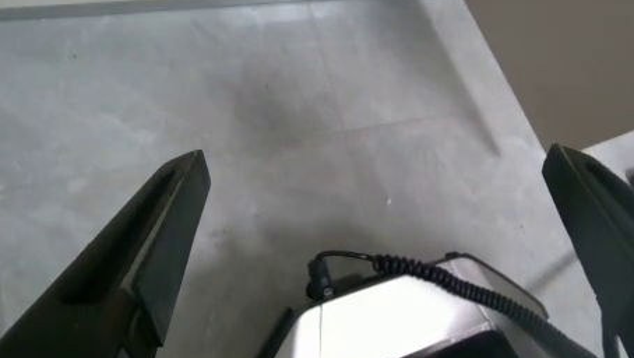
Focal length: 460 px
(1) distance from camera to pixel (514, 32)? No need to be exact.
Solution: 73 cm.
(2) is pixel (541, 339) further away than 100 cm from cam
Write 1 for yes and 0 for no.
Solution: 0
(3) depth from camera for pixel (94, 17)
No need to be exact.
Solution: 74 cm.
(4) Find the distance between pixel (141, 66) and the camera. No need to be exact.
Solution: 74 cm.
